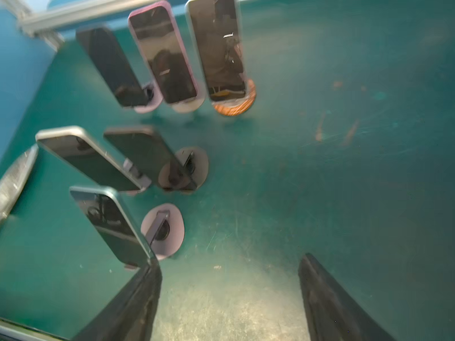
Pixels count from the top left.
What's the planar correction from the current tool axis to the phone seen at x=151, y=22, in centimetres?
11.3cm left, then 12.8cm up
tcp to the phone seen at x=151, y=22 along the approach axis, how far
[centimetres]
29.6cm
